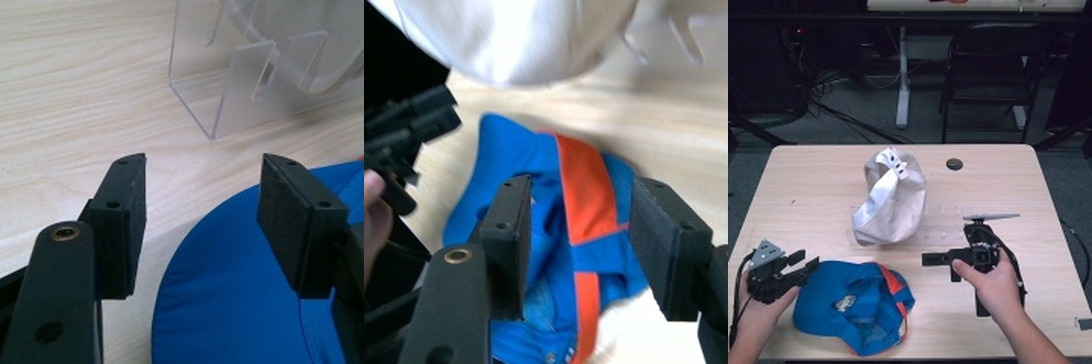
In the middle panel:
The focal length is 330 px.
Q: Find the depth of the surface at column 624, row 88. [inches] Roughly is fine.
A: Roughly 11 inches from the viewpoint.
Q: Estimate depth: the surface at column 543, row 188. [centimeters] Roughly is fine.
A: 26 centimeters from the camera.
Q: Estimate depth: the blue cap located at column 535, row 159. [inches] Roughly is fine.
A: The blue cap located at column 535, row 159 sits about 11 inches away.
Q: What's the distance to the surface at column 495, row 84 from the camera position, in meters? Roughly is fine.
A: The depth is 0.15 meters.
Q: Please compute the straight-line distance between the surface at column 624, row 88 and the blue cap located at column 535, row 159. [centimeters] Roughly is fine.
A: Roughly 9 centimeters.
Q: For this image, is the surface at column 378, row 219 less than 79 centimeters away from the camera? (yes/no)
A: Yes.
